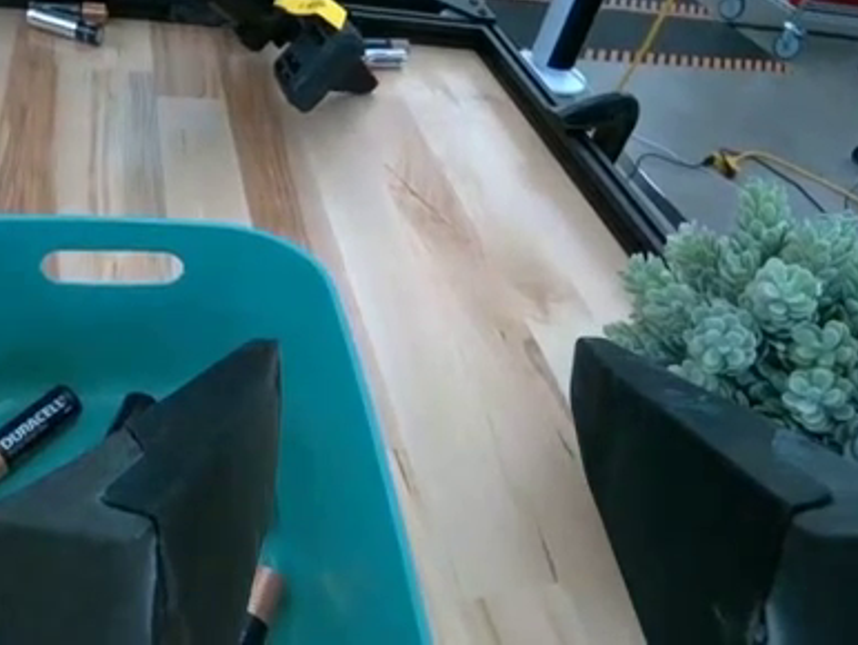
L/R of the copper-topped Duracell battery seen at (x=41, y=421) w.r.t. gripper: Left.
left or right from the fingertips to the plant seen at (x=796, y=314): Right.
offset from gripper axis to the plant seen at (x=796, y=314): 12.1 cm to the right, 3.8 cm down.
